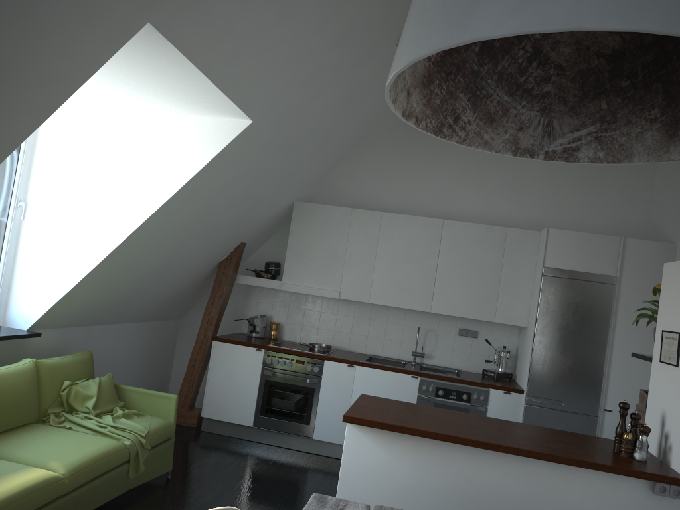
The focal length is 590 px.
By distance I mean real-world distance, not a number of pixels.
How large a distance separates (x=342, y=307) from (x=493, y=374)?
1.68 metres

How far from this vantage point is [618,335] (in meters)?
5.06

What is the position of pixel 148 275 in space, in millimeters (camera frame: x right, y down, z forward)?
(-1582, 173, 4863)

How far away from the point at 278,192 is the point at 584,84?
166 inches

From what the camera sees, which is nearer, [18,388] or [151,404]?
[18,388]

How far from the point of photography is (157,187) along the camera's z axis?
13.2 ft

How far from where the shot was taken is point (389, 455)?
10.1 ft

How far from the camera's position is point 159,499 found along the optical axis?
12.9 ft

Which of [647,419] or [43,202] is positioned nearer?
[647,419]

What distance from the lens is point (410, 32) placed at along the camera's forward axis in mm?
976

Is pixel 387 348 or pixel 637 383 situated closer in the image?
pixel 637 383

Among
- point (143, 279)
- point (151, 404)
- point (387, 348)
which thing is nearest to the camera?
point (151, 404)

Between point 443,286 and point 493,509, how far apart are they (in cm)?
284

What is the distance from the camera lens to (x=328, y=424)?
5.43m

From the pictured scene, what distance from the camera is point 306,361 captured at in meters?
5.51

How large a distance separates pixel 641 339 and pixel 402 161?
112 inches

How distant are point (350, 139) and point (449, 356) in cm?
240

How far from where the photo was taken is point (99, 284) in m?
4.34

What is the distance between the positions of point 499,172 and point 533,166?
34 cm

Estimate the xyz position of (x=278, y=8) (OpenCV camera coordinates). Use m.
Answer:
(-0.33, -1.30, 3.12)

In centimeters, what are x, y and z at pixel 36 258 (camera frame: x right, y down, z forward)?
(-213, 3, 414)

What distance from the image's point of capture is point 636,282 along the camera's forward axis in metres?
5.07

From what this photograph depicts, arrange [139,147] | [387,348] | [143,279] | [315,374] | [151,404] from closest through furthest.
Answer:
[139,147] → [151,404] → [143,279] → [315,374] → [387,348]
